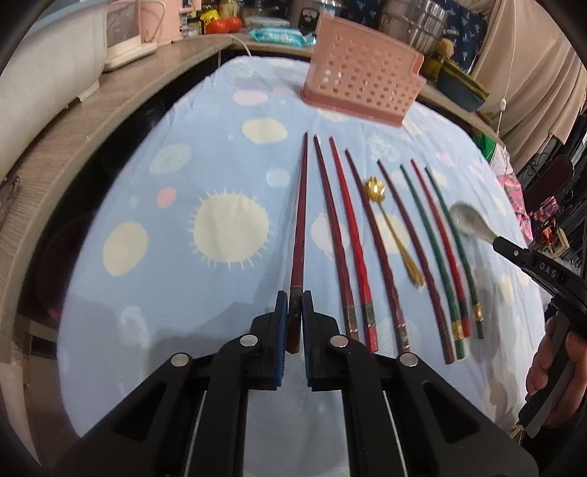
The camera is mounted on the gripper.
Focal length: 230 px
### i need the depth for the surface at column 374, row 116
Tell me briefly.
Close to 314 millimetres.

### i need the depth for the surface at column 230, row 51
Tell me briefly.
Close to 453 millimetres.

### i need the depth for the surface at column 404, row 112
Tell me briefly.
Close to 313 millimetres.

